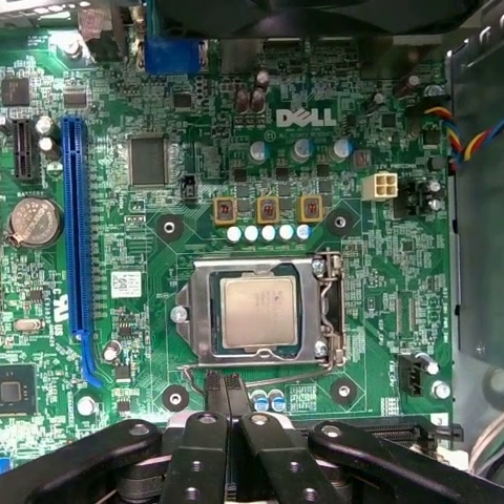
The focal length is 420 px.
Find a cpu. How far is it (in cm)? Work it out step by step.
Position in the image: (259, 313)
Endpoints: (221, 311), (296, 309)
Size in pixels = √((296 - 221)² + (311 - 309)²) = 75 px
Actual size ≈ 3.2 cm
Distance from the camera = focal length × actual size / size in pixels = 420 × 3.2 / 75 = 17.9 cm
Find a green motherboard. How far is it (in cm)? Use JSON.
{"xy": [364, 348], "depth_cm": 18.5}
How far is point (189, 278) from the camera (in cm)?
18.1
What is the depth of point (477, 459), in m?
0.18
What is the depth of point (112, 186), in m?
0.18
